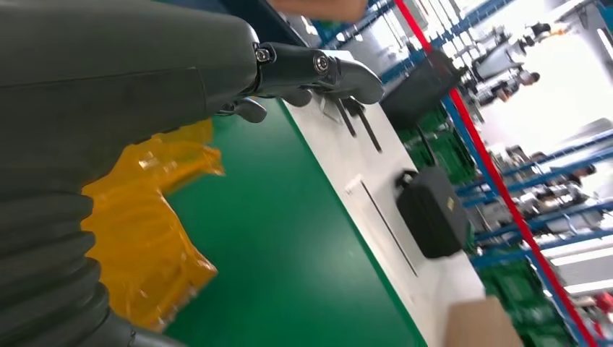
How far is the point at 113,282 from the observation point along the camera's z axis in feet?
0.867
